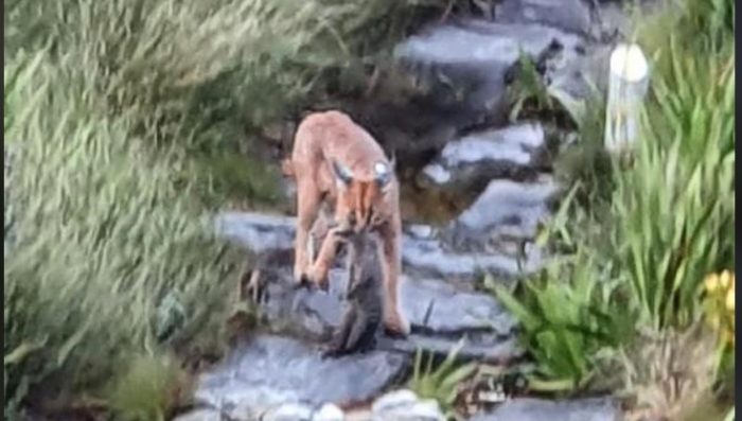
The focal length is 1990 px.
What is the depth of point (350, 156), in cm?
440.2
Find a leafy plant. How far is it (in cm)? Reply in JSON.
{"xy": [677, 197], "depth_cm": 436.0}
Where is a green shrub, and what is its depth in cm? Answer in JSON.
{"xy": [568, 321], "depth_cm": 437.7}
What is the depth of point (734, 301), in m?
4.37
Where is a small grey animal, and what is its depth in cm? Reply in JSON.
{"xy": [359, 297], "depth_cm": 440.4}
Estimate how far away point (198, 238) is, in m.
4.40
